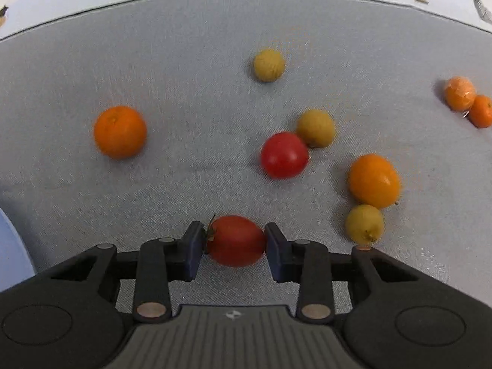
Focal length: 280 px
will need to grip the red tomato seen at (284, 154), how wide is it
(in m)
0.031 m wide.
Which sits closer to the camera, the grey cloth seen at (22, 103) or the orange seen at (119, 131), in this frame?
The orange, it seems.
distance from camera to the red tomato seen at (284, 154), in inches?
6.8 in or so.
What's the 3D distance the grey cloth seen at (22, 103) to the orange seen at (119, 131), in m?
Approximately 0.127 m.
